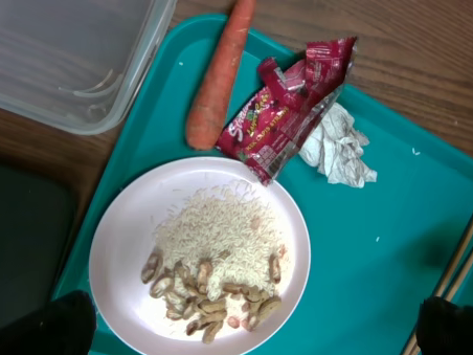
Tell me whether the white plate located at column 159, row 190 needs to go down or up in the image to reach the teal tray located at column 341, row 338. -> Down
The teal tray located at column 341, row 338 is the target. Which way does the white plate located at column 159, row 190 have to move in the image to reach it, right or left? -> Right
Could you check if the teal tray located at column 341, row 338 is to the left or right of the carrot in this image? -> Right
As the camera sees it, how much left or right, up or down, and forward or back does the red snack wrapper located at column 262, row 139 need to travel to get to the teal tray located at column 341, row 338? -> Right by 3.4 inches, down by 7.9 inches, forward by 2.9 inches
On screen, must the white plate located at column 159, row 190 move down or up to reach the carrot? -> Up
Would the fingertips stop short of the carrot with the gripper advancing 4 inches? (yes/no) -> Yes
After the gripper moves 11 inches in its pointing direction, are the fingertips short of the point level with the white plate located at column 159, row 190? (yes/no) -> No
